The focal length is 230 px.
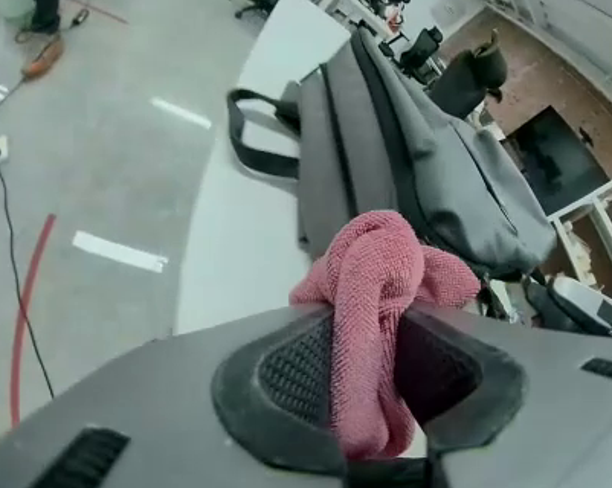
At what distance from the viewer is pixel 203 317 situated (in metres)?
0.143

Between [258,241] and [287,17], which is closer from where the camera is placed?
[258,241]

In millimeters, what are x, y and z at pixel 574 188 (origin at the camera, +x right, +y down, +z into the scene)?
(2669, -396, 1310)

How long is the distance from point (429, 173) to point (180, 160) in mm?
1096

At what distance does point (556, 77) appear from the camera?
1.452 metres

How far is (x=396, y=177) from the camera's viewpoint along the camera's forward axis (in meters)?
0.130

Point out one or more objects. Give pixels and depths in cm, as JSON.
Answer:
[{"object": "backpack", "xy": [408, 141], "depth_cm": 12.1}, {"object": "cloth", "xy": [370, 299], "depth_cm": 8.5}]

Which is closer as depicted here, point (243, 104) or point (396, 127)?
point (396, 127)

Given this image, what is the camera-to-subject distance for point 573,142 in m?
1.255

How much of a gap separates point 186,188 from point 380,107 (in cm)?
98.5

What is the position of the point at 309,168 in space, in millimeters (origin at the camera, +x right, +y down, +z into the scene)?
(1, -59, 177)

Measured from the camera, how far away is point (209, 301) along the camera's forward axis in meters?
0.148

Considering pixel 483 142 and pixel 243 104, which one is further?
pixel 483 142

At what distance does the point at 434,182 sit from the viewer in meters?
0.114

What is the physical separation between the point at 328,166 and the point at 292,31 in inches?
14.41

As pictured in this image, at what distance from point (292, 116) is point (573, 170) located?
297.9cm

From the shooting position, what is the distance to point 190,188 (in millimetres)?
952

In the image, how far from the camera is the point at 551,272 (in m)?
1.692
